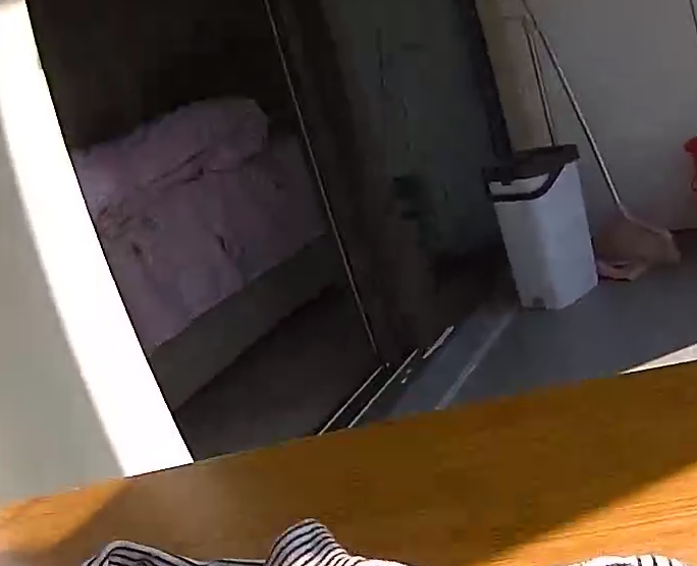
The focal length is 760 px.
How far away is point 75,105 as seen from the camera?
1662 mm

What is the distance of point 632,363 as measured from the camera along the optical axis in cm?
145.9

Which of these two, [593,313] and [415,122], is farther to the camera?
[415,122]

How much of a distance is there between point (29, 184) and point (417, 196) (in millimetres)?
1271

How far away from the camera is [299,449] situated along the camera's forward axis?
393 mm

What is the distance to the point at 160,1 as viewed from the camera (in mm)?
1769

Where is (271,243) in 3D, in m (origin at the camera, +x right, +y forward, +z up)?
(-0.221, 2.164, 0.115)

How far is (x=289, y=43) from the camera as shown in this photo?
152.2cm

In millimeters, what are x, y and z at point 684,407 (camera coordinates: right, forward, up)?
(142, 295, -51)

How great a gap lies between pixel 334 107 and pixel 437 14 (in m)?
0.756

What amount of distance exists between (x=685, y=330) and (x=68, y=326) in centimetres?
124.8

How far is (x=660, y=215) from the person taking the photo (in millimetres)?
2045

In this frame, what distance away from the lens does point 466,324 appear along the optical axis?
6.088 ft

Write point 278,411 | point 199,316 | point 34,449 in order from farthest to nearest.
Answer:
1. point 199,316
2. point 278,411
3. point 34,449

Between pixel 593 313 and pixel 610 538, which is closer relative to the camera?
pixel 610 538

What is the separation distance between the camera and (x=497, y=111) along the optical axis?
2.191 metres

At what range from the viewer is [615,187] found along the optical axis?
2076 millimetres

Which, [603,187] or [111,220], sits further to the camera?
[603,187]

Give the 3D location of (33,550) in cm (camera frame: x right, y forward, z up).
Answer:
(-19.4, 40.2, -14.3)

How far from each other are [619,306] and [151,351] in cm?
113.6

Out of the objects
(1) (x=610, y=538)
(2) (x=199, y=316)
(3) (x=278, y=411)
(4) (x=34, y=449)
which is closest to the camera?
(1) (x=610, y=538)

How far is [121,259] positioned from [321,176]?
521mm

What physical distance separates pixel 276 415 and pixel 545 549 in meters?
1.471
